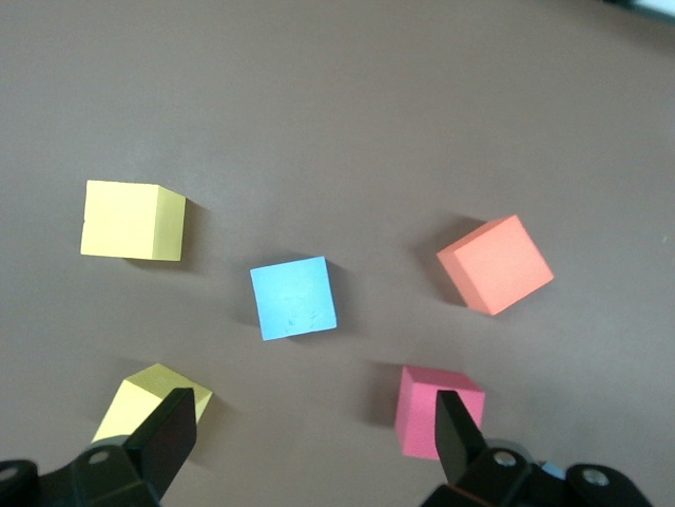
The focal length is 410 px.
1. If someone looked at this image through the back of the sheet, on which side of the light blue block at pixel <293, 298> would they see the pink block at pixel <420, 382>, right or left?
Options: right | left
left
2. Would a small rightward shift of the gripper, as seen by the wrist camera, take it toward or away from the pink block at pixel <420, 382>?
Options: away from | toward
toward
